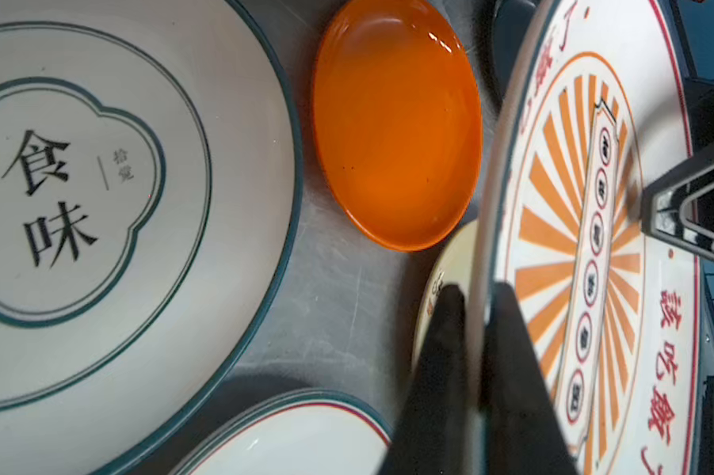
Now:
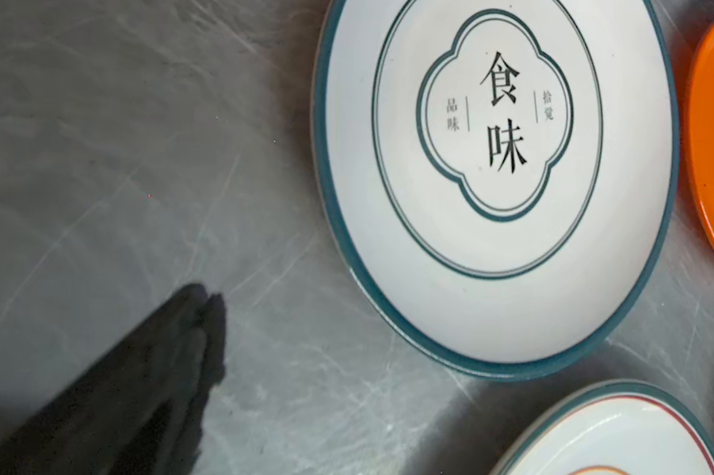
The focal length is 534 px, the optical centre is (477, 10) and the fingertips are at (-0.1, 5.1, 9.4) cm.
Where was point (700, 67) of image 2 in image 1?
[327, 55]
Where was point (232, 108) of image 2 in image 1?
out of view
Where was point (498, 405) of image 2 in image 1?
out of view
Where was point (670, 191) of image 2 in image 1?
[296, 202]
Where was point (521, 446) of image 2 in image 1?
out of view
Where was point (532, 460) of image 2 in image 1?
out of view
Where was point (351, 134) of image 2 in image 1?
out of view
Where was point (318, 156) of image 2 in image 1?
out of view
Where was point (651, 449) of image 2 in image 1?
[317, 448]
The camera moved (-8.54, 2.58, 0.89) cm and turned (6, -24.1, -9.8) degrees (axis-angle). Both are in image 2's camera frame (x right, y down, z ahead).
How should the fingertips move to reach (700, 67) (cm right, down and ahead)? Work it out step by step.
In image 1: (327, 55)
Lens distortion: small
Corrected for the turn = (327, 55) rotated by (-6, 24.1, 9.8) degrees = (544, 104)
Parallax in x = 544 - 700 = -156 px
Pixels from centre = 544 - 477 = 67 px
Depth = (focal length * move right - pixels from centre * move ahead) / parallax = (534 * (-8.54) - 67 * 0.89) / (-156) = (-4560.36 - 59.63) / (-156) = -4619.99 / (-156) = 29.6 cm
Right of the camera ~ 12.4 cm
Down from the camera ~ 3.0 cm
Offset = (right, down, depth) - fingertips = (12.4, 3.0, 29.6) - (-0.1, 5.1, 9.4) = (12.5, -2.1, 20.2) cm
Would the fingertips close on that exact spot? no
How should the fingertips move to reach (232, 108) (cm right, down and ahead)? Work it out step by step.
In image 1: out of view, so can't triangulate
Estimated depth ~ 16.8 cm
Right of the camera ~ -7.7 cm
Down from the camera ~ 2.9 cm
Offset = (right, down, depth) - fingertips = (-7.7, 2.9, 16.8) - (-0.1, 5.1, 9.4) = (-7.6, -2.2, 7.4) cm
Would the fingertips close on that exact spot? no
